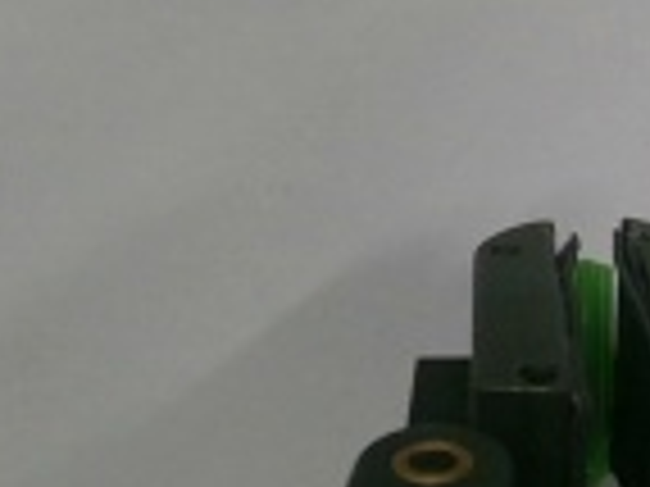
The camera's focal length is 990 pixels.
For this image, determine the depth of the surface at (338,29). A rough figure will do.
About 14 cm.
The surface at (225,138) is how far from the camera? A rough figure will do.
It's roughly 14 cm from the lens.
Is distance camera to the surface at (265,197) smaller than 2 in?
No
